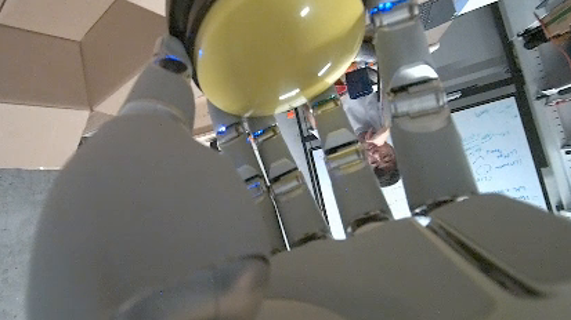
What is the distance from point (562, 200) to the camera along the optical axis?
1935mm

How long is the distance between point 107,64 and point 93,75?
0.109 ft

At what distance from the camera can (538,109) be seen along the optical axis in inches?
77.96

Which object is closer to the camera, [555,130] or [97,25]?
[97,25]

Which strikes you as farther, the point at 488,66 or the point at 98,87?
the point at 488,66

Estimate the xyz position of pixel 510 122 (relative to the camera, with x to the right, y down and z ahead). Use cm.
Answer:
(121.9, -19.2, 196.4)

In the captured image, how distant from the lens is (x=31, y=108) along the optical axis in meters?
0.318

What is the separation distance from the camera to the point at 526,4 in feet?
6.468

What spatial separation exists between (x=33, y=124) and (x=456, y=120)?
6.974 feet

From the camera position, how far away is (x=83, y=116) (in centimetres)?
38.0

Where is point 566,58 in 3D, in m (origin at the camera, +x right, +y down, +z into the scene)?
(1.492, -0.507, 1.987)

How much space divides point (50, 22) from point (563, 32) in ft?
7.336

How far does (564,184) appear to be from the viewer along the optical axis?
6.385 ft

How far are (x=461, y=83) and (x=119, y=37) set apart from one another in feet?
6.888

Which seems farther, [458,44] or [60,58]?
[458,44]

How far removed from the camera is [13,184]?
34.53 inches

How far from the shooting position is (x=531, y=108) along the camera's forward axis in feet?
6.449

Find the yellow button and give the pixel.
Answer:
[271, 17]
